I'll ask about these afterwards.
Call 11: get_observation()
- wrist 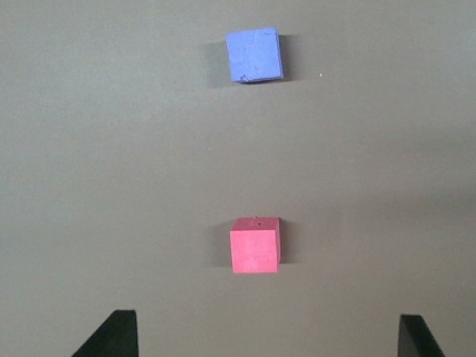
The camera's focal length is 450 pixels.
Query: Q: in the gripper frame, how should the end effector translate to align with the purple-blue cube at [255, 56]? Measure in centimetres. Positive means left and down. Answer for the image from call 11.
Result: (4.0, -16.9)
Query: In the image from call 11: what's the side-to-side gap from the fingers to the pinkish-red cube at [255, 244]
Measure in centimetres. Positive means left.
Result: 4.4
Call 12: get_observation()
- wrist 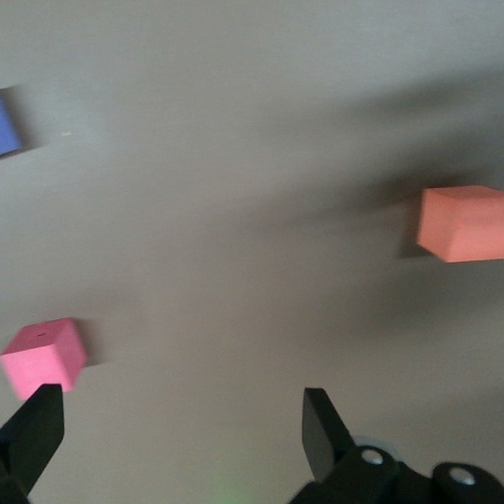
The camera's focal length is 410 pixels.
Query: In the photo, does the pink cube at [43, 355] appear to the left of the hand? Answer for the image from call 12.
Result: yes
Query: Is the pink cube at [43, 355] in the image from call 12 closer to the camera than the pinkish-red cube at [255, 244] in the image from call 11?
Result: yes
